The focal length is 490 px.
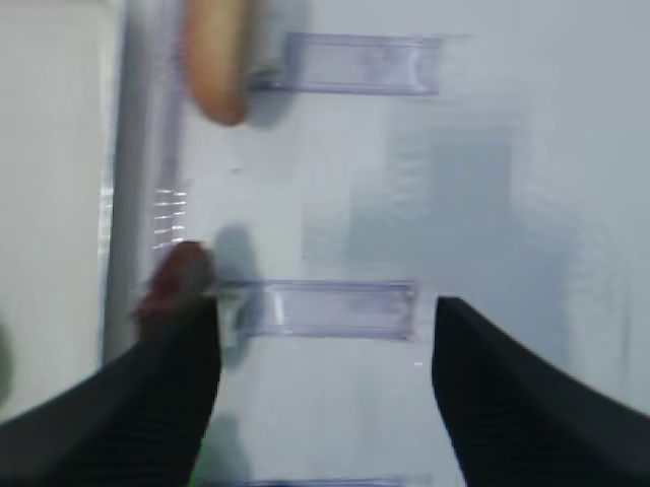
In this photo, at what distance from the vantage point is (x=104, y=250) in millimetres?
301

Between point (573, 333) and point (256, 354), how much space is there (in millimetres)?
198

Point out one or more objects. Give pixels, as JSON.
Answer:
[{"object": "clear rack", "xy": [330, 307]}]

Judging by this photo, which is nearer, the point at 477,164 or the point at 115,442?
the point at 115,442

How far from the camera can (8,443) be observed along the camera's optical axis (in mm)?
62

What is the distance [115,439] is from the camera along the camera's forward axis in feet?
0.21

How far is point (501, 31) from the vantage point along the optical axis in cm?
29.6

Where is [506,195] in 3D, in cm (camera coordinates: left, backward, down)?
(-10.9, -30.4, -2.0)

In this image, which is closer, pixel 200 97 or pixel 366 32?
pixel 200 97

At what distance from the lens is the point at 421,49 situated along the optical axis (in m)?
0.30

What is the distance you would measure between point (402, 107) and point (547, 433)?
25.5 centimetres

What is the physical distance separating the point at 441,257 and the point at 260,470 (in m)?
0.18

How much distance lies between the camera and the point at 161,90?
0.30 metres

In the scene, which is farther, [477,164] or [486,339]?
[477,164]

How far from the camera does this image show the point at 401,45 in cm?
29.6

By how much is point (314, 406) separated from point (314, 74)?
204mm

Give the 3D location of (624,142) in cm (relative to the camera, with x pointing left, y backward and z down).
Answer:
(-17.9, -30.2, -5.2)

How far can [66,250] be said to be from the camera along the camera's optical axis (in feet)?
0.99
